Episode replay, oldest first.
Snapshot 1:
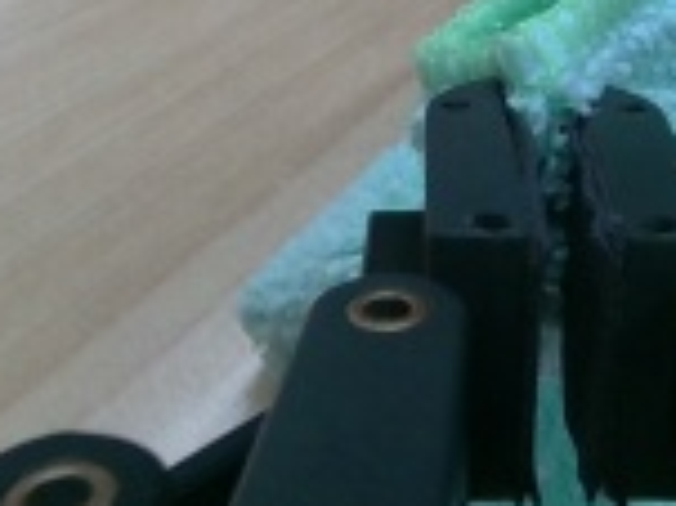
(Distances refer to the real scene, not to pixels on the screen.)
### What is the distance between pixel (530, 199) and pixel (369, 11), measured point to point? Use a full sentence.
Pixel (530, 199) and pixel (369, 11) are 14.8 cm apart.

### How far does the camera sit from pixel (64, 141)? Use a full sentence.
From where the picture was taken, pixel (64, 141) is about 20.3 cm away.

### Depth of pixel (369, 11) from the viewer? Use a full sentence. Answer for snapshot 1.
The estimated depth of pixel (369, 11) from the camera is 22.4 cm.

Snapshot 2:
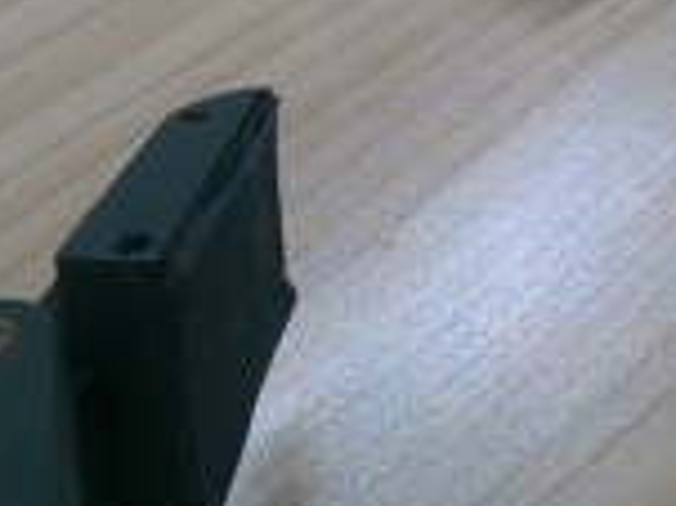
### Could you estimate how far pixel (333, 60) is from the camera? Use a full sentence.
The distance from the camera to pixel (333, 60) is 16.5 cm.

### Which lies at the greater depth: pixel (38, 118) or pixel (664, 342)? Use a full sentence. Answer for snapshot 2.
Of pixel (38, 118) and pixel (664, 342), the camera is farther from pixel (38, 118).

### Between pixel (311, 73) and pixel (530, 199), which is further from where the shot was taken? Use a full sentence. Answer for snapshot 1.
Of pixel (530, 199) and pixel (311, 73), the one farther from the camera is pixel (311, 73).

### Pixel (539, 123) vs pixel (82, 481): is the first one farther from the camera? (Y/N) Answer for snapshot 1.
Y.

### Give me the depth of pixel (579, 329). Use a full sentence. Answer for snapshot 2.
The depth of pixel (579, 329) is 13.9 cm.

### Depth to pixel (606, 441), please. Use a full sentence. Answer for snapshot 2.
The scene depth at pixel (606, 441) is 13.0 cm.

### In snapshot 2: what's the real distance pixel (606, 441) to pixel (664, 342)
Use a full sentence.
distance from pixel (606, 441) to pixel (664, 342) is roughly 1.8 cm

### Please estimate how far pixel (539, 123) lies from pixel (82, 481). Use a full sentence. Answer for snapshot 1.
distance from pixel (539, 123) to pixel (82, 481) is roughly 5.6 cm

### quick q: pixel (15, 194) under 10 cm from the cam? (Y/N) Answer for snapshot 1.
N.

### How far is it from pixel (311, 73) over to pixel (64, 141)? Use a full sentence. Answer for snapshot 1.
The 3D distance between pixel (311, 73) and pixel (64, 141) comes to 5.2 cm.

